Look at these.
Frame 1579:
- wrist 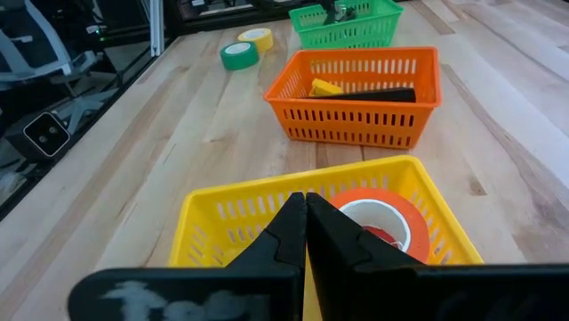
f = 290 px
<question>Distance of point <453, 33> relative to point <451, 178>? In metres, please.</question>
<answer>approximately 0.317 meters</answer>
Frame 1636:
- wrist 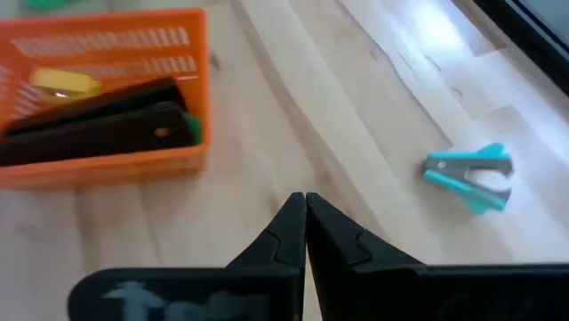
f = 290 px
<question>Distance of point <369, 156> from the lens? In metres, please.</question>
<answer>approximately 0.221 meters</answer>
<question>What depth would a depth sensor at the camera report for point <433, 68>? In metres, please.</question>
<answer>approximately 0.259 meters</answer>
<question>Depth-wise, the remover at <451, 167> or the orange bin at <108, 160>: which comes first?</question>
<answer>the orange bin</answer>
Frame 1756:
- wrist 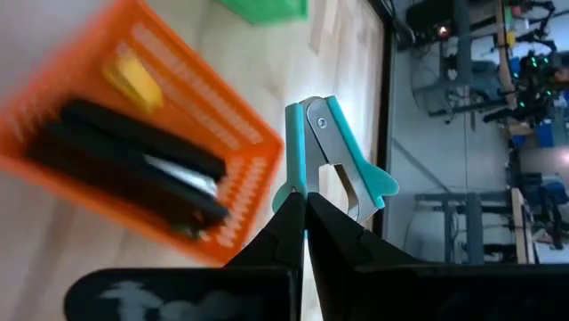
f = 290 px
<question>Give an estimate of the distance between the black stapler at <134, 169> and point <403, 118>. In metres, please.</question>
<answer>approximately 3.159 meters</answer>
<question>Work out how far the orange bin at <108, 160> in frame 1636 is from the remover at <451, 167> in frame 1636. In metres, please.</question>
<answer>approximately 0.219 meters</answer>
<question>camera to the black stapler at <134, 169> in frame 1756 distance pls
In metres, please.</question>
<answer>approximately 0.169 meters</answer>
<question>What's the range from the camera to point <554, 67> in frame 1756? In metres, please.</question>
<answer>approximately 2.896 meters</answer>
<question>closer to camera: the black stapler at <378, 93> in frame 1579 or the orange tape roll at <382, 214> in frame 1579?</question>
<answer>the orange tape roll</answer>
